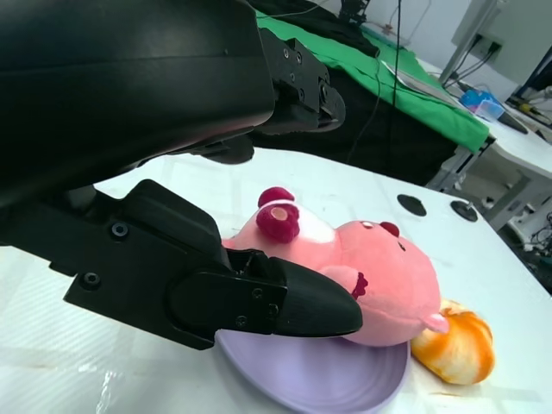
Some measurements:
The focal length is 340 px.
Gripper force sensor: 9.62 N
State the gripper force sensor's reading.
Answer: The gripper force sensor reads 9.62 N.
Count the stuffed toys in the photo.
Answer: There is one stuffed toy.
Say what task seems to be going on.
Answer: The robot seems to be picking up the pink plush toy from the plate or placing it there.
How big is the depth gap between the plate at pixel (320, 379) and the surface at (168, 379), in centimetres? Tell me briefly.
Answer: Something like 3.9 centimeters.
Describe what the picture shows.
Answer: A black robot gripper is close to a pink plush toy on a purple plate, with a bread-like item beside it on a white table and a green cloth and other equipment in the background.
Depth order question: does the surface at (200, 363) come after the surface at (269, 36) going away from the camera?
Answer: yes
the surface at (419, 184) or the surface at (146, 295) nearer to camera
Tell me briefly.
Answer: The surface at (146, 295) is nearer.
Which is nearest the camera out of the surface at (507, 155) and the surface at (234, 72)? Tell me briefly.
Answer: I'd say the surface at (234, 72).
